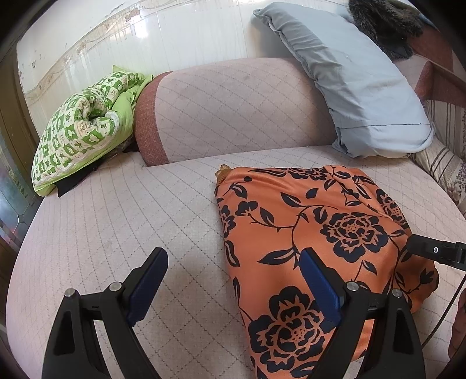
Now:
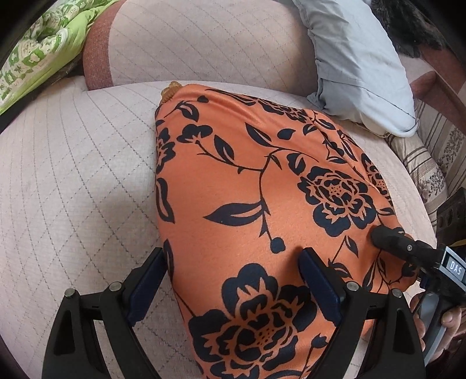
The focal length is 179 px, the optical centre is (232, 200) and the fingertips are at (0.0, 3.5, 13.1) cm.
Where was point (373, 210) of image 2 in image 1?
[385, 235]
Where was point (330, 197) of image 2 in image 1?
[346, 234]
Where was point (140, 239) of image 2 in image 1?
[214, 282]
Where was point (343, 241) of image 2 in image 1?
[361, 265]
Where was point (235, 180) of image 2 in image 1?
[275, 236]
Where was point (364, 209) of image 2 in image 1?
[376, 236]
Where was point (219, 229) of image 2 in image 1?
[266, 267]
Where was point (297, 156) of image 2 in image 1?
[320, 209]
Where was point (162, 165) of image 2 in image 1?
[228, 232]
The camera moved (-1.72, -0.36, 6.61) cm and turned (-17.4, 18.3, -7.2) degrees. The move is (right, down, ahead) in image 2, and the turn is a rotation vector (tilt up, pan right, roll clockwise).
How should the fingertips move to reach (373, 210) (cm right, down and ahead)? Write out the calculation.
In image 1: (385, 235)
Lens distortion: too large to triangulate
Depth ≈ 12.1 cm
Right of the camera ≈ 12.4 cm
Down from the camera ≈ 0.9 cm
Offset = (right, down, depth) - fingertips = (12.4, 0.9, 12.1) - (0.0, 3.5, 13.1) = (12.4, -2.6, -1.0) cm
Between the fingers? no
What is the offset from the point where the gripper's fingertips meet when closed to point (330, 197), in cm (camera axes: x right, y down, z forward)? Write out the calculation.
In image 1: (346, 234)
Lens distortion: too large to triangulate
Depth ≈ 12.7 cm
Right of the camera ≈ 7.7 cm
Down from the camera ≈ -0.3 cm
Offset = (right, down, depth) - fingertips = (7.7, -0.3, 12.7) - (0.0, 3.5, 13.1) = (7.7, -3.8, -0.4) cm
Between the fingers? no
